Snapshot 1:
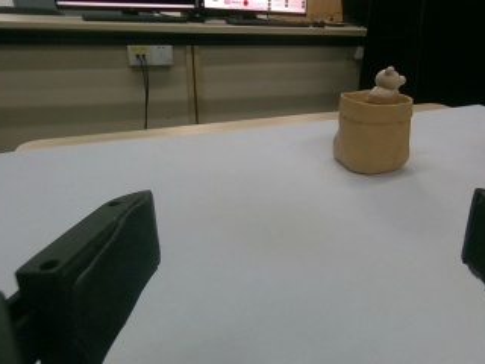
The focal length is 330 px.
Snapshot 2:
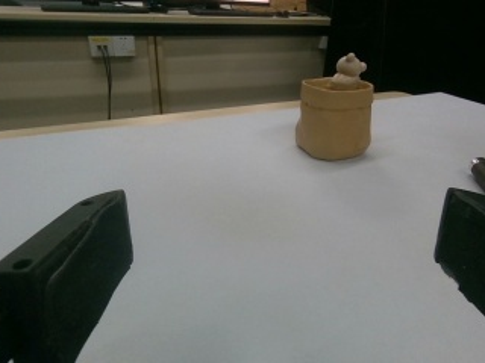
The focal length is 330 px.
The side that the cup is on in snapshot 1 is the right.
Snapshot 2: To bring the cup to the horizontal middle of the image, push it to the left.
